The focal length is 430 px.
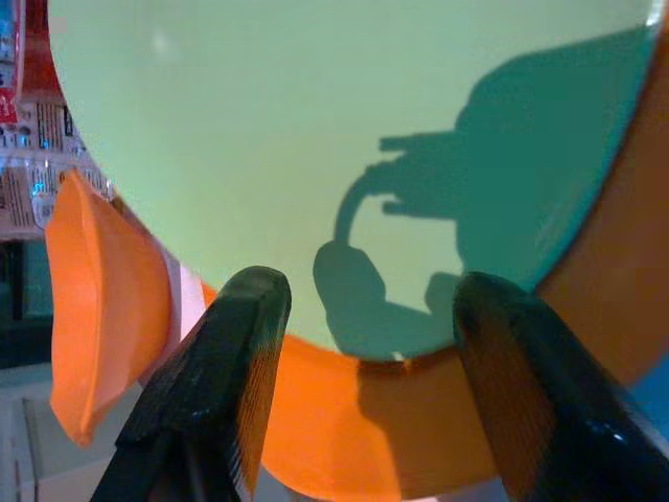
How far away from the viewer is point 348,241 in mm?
134

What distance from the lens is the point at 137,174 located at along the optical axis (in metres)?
0.164

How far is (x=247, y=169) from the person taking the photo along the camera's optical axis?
0.154 metres

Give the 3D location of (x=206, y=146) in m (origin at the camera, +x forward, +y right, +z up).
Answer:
(0.162, -0.050, 0.040)

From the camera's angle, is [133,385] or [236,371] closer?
[236,371]

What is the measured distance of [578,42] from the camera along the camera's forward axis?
0.087 meters

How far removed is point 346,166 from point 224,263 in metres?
0.057

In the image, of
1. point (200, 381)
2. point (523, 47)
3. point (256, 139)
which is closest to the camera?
point (200, 381)

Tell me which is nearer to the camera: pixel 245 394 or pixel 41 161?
pixel 245 394

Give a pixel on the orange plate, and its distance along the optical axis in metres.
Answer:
[346,417], 0.132 metres

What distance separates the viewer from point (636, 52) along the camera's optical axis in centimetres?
8.1

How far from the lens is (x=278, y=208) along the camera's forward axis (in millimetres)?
147

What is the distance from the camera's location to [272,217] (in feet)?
0.485

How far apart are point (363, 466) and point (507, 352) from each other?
73 mm

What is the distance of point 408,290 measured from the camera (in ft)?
0.409

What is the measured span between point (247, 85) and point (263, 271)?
0.266 feet

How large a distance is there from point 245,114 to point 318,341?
84 mm

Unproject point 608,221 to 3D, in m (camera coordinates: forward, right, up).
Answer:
(0.084, 0.054, 0.006)
